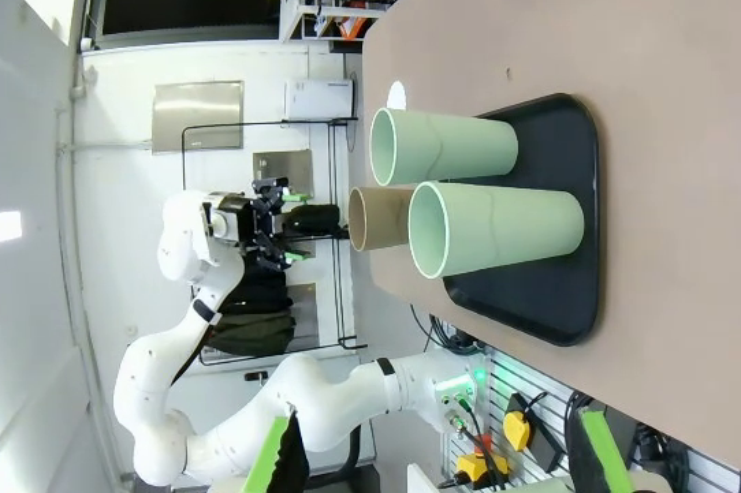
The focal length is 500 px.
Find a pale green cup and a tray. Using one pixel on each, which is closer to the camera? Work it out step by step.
Pale green cup: pixel (466, 227), depth ≈ 41.0 cm
Tray: pixel (546, 299), depth ≈ 55.1 cm
Depths: 41.0 < 55.1
Closer to the camera: pale green cup
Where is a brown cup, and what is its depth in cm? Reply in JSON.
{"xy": [378, 209], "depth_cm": 62.2}
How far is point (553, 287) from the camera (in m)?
0.538
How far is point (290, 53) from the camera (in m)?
3.831
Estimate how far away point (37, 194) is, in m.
2.846
